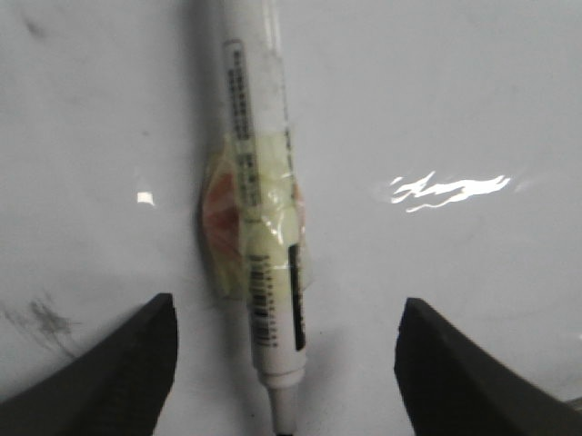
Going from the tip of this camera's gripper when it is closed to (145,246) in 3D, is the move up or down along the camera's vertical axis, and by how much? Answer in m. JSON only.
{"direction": "up", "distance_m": 0.020}

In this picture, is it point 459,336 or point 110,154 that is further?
point 110,154

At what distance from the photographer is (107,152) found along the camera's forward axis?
0.400 feet

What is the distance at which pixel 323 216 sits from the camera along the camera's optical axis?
0.148m

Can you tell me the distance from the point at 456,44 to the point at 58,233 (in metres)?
0.142

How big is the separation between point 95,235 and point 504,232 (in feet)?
0.488

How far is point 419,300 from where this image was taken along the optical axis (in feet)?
0.375

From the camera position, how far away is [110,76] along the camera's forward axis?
12.0cm

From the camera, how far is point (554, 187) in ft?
0.613

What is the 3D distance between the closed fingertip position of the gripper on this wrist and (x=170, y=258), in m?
0.041

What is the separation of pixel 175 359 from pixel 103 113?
6.6 cm

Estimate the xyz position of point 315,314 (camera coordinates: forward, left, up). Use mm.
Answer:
(151, -8, -39)

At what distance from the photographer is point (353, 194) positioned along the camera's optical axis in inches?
5.97

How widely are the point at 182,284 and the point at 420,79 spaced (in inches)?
4.13

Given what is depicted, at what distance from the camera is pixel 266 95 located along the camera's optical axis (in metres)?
0.116

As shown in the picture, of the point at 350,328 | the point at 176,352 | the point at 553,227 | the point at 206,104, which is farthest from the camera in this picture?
the point at 553,227

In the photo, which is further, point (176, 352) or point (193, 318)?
point (193, 318)

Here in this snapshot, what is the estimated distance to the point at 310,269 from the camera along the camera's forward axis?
0.148m

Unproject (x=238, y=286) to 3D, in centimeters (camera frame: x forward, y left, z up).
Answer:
(12.7, 1.5, -2.5)

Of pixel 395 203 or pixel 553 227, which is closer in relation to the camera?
pixel 395 203

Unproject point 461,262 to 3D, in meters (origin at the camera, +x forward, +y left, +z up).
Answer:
(0.172, -0.065, -0.024)

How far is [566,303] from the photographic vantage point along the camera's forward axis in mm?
197

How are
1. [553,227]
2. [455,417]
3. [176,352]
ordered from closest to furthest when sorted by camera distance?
[455,417]
[176,352]
[553,227]

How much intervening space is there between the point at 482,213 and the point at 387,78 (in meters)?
0.066

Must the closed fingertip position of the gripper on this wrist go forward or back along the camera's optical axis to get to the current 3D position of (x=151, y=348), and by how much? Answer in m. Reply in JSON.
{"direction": "back", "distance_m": 0.026}

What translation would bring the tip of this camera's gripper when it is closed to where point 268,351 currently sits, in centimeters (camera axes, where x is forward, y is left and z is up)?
(0.4, 0.6, -0.7)
